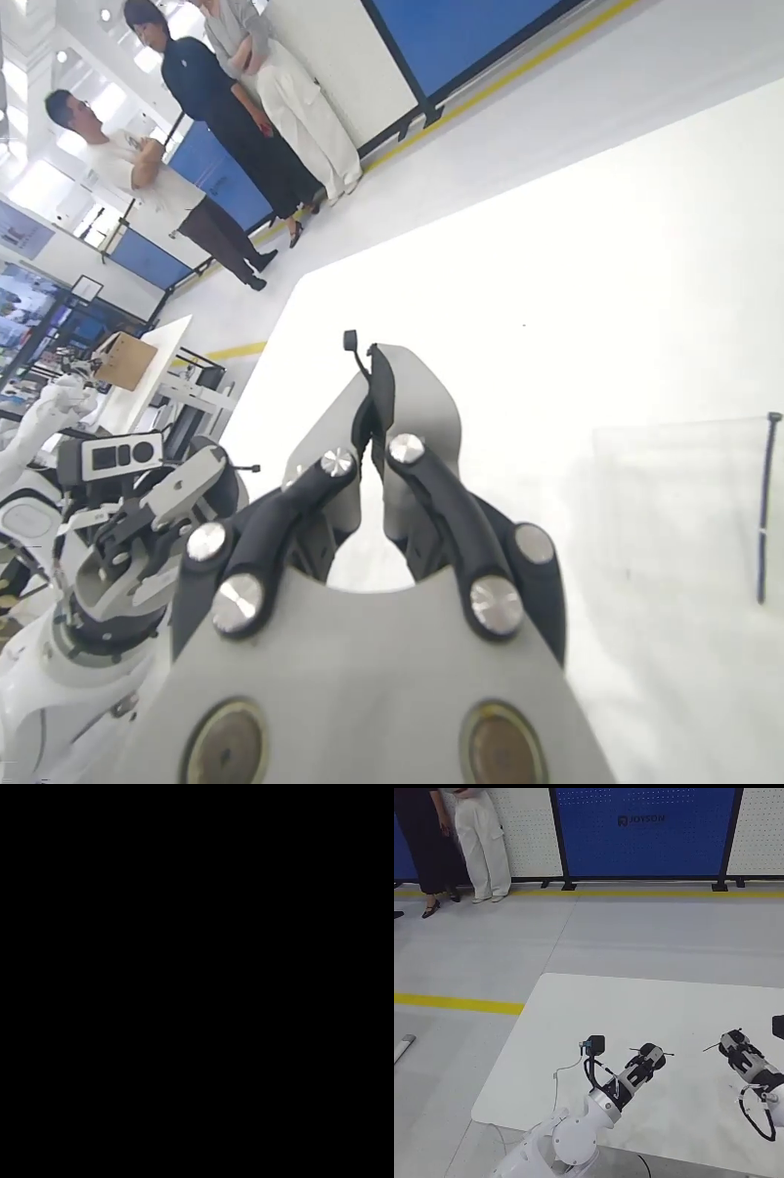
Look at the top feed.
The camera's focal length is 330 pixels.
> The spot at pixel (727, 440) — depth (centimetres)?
around 21.1 cm
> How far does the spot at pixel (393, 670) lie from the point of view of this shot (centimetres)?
around 5.4 cm
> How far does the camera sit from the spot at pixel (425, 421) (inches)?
around 3.8 in
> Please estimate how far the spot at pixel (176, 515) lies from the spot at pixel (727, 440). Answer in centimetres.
around 35.4 cm
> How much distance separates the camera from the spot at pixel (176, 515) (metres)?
around 0.217 m
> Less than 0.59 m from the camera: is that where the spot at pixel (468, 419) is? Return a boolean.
true
